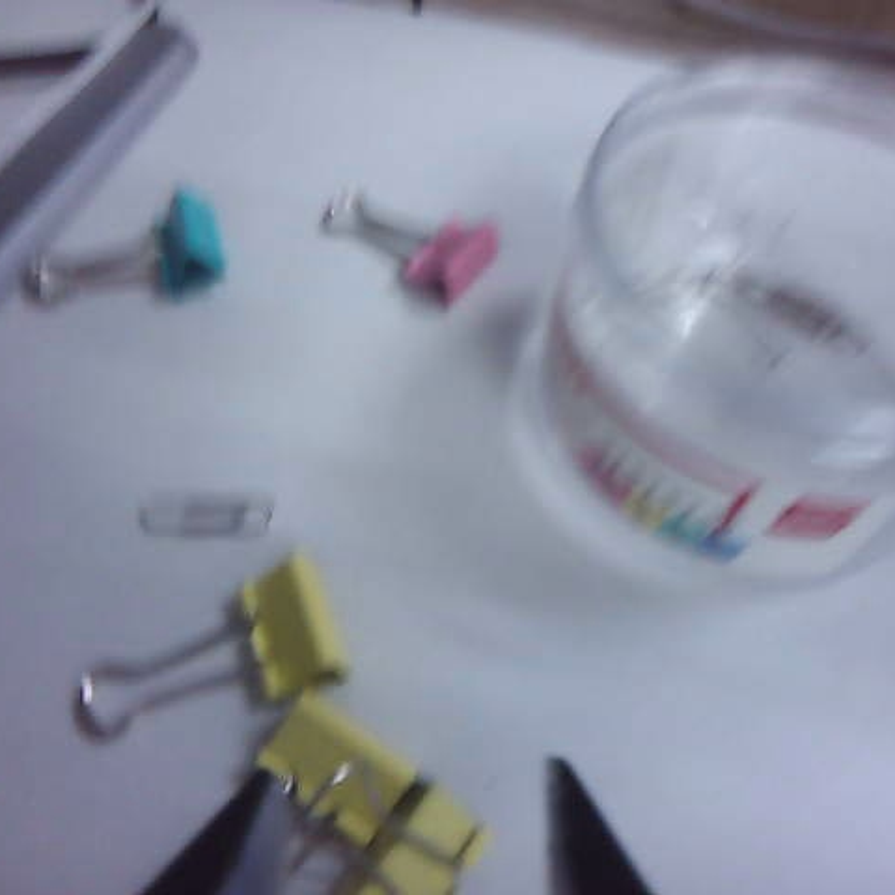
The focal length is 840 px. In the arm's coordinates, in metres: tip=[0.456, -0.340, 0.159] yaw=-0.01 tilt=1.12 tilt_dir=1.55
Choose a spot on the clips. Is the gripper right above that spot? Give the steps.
Clips: pixel (325, 700)
Where the gripper would land: (433, 882)
Gap right in the image ≈ -0.023 m
Gap up in the image ≈ 0.033 m
Image right, in the arm's axes = (cos(yaw), sin(yaw)) = (cos(-0.01), sin(-0.01)) = (1.000, -0.010)
Image up, in the arm's axes = (-sin(yaw), cos(yaw)) = (0.010, 1.000)
Move = gap right · image right + gap up · image up = -0.023 · (1.000, -0.010) + 0.033 · (0.010, 1.000) = (-0.023, 0.033) m
Target = tip + move = (0.456, -0.340) + (-0.023, 0.033) = (0.433, -0.307) m
Length of the move = √((-0.023)² + 0.033²) = 0.040 m
Lined up (within 0.02 m)? 0.040 ≥ 0.02, so no
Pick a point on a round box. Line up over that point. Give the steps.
Round box: pixel (782, 336)
Where the gripper would land: (433, 882)
Gap right in the image ≈ 0.086 m
Gap up in the image ≈ 0.137 m
Image right, in the arm's axes = (cos(yaw), sin(yaw)) = (cos(-0.01), sin(-0.01)) = (1.000, -0.010)
Image up, in the arm's axes = (-sin(yaw), cos(yaw)) = (0.010, 1.000)
Move = gap right · image right + gap up · image up = 0.086 · (1.000, -0.010) + 0.137 · (0.010, 1.000) = (0.087, 0.136) m
Target = tip + move = (0.456, -0.340) + (0.087, 0.136) = (0.543, -0.204) m
Length of the move = √(0.087² + 0.136²) = 0.161 m
Lined up before moving (within 0.02 m)? 0.161 ≥ 0.02, so no
